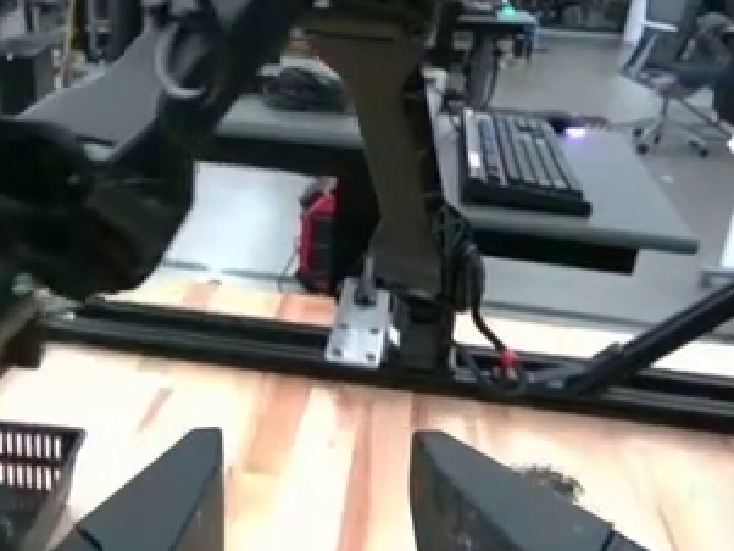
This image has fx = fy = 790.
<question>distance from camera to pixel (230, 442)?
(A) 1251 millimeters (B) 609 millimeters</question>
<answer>B</answer>
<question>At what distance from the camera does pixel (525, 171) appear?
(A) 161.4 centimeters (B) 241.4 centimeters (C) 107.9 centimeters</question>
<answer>C</answer>
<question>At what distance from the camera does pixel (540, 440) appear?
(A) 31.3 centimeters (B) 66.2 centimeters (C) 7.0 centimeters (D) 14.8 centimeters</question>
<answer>B</answer>
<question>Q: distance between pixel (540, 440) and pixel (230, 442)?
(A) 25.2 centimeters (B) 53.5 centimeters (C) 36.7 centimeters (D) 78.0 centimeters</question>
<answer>A</answer>
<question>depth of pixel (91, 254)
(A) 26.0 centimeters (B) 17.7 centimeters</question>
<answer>A</answer>
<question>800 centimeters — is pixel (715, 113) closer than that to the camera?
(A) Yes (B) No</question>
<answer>A</answer>
